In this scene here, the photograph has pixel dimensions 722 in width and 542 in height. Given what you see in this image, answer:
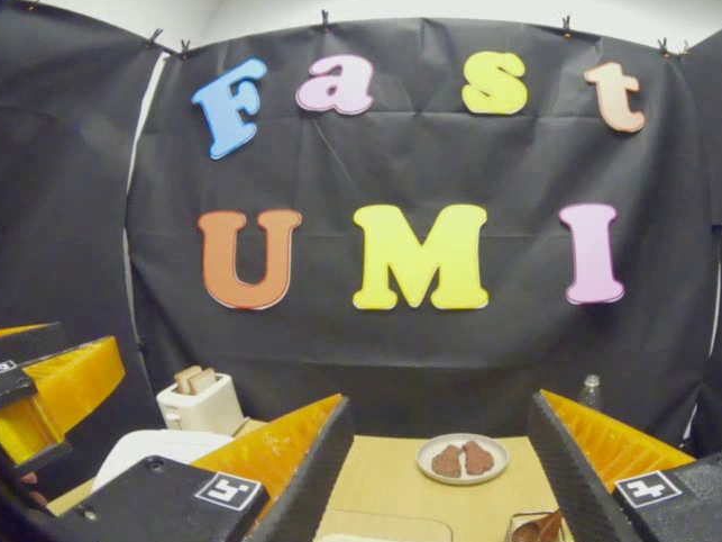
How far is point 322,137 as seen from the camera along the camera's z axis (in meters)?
0.98

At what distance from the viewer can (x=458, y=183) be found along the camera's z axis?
0.94m

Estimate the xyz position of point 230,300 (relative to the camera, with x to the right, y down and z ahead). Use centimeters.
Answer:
(-37.5, 9.6, 98.3)

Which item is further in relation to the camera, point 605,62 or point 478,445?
point 605,62

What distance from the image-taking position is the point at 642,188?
0.80m

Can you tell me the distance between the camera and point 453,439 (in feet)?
2.50

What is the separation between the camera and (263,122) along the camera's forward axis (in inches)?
38.73

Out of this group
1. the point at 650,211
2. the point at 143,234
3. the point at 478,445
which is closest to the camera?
the point at 478,445

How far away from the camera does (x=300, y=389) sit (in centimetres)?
95.7

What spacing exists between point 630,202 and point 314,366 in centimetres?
104.9

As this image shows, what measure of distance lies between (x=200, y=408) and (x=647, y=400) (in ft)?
3.94

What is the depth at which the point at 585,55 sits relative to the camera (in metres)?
0.89

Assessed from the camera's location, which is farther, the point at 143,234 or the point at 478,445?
the point at 143,234

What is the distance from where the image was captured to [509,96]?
92.9 centimetres

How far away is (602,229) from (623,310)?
27.2 centimetres

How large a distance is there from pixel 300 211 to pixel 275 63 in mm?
587

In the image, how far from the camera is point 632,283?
0.81 metres

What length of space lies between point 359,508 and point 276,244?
753 millimetres

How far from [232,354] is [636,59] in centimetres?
183.0

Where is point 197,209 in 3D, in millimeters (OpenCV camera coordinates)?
(-505, -200, 1002)

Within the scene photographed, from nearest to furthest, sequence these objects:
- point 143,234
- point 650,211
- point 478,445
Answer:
point 478,445, point 650,211, point 143,234

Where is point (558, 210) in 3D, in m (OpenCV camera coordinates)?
(0.543, -0.191, 0.883)
